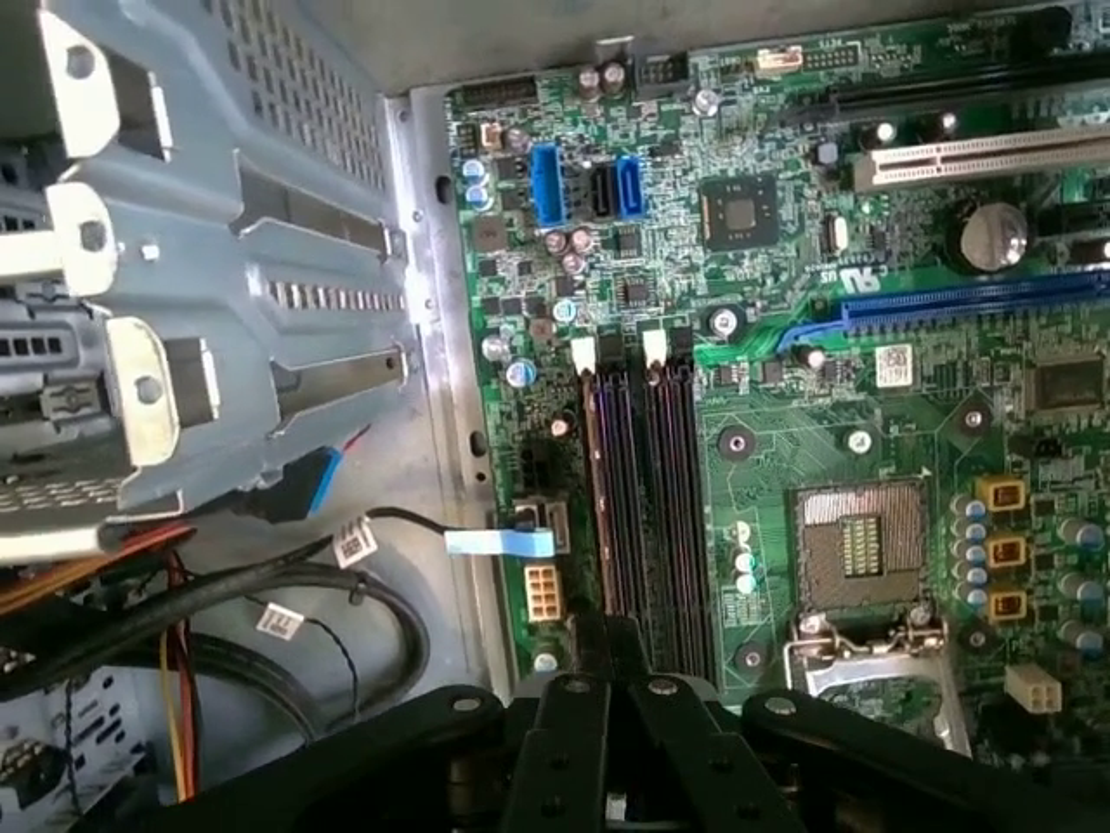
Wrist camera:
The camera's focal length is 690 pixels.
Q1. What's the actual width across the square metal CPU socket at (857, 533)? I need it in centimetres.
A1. 4.2cm

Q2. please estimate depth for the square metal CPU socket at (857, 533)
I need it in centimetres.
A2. 22.7cm

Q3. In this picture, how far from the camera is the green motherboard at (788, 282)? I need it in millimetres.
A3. 215mm

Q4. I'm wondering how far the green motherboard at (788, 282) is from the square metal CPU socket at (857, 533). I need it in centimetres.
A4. 8.6cm

